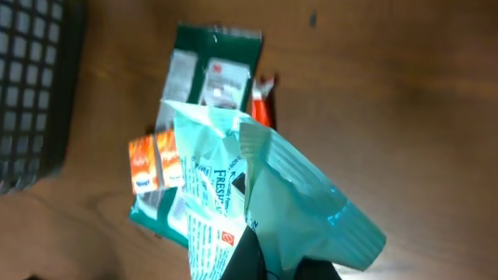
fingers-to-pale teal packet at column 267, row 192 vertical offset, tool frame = up 0.021 metres
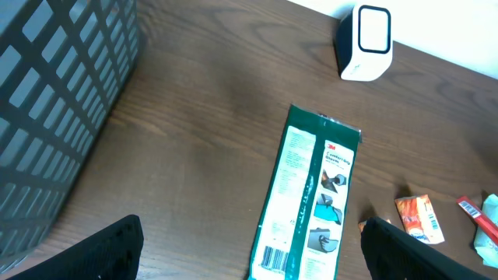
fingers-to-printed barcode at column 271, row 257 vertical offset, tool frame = down 0.240 metres
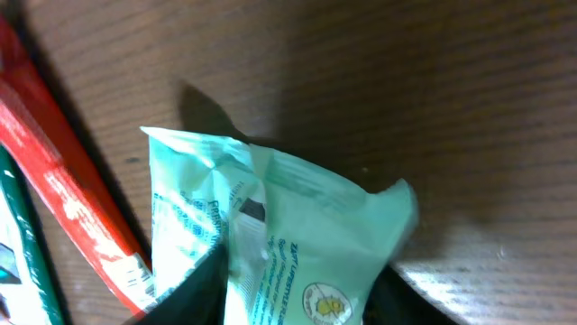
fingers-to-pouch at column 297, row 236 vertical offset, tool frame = up 0.020 metres
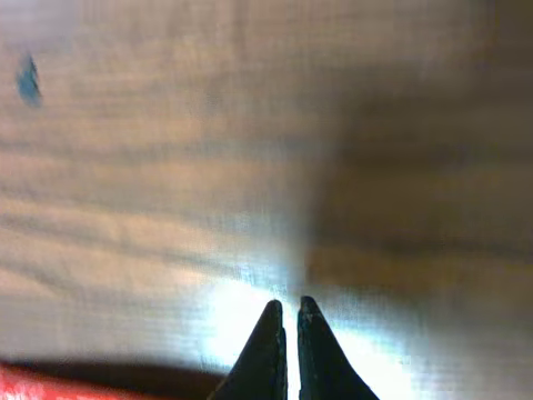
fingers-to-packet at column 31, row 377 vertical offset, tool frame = down 0.054 metres
